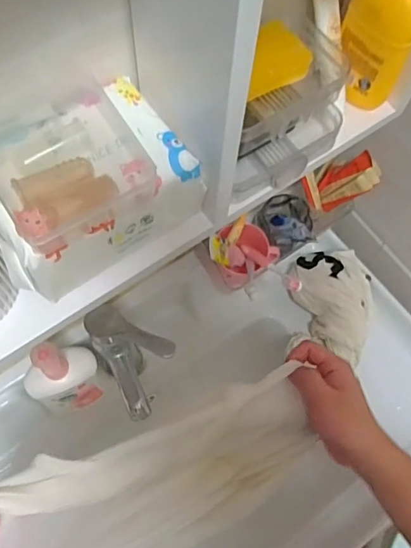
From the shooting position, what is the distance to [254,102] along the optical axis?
392 millimetres

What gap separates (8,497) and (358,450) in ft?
1.042

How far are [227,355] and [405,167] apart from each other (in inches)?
14.78

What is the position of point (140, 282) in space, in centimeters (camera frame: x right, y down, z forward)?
(-9.8, 1.6, 71.8)

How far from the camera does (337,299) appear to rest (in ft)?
2.286

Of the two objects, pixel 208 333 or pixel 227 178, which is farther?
pixel 208 333

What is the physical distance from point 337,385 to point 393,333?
30.7 centimetres

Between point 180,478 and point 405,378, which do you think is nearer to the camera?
point 180,478

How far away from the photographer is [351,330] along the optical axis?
691 millimetres

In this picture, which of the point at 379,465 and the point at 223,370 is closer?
the point at 379,465

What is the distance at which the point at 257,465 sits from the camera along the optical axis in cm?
51.5

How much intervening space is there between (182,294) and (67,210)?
43.3 centimetres

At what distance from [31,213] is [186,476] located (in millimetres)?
297

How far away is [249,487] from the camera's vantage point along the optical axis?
51.6cm

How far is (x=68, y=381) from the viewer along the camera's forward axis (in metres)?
0.598

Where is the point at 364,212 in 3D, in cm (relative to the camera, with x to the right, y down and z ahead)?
(24.9, -9.3, 76.1)

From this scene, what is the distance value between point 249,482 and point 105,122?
39.9 cm

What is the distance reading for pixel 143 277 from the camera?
2.357 feet

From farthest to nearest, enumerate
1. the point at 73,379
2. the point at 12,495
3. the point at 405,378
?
the point at 405,378 → the point at 73,379 → the point at 12,495

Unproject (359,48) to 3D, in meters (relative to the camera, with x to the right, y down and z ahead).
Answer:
(0.135, -0.196, 0.442)

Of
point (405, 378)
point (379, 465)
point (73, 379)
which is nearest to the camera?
point (379, 465)

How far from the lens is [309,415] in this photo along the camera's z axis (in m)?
0.470

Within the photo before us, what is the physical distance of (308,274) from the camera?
71.9cm
